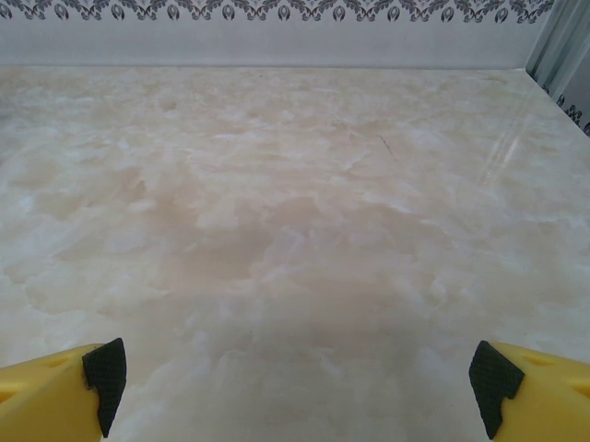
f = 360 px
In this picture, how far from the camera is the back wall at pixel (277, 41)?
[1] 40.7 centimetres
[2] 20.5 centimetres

1

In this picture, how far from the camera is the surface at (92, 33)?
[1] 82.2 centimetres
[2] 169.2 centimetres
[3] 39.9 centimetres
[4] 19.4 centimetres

3

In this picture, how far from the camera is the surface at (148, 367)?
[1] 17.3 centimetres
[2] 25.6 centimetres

1

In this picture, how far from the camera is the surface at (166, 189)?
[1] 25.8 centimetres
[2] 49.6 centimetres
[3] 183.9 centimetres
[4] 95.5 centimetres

1

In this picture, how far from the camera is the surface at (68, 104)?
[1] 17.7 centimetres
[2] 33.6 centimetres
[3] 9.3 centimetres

2

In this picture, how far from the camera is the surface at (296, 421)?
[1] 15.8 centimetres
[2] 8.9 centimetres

1

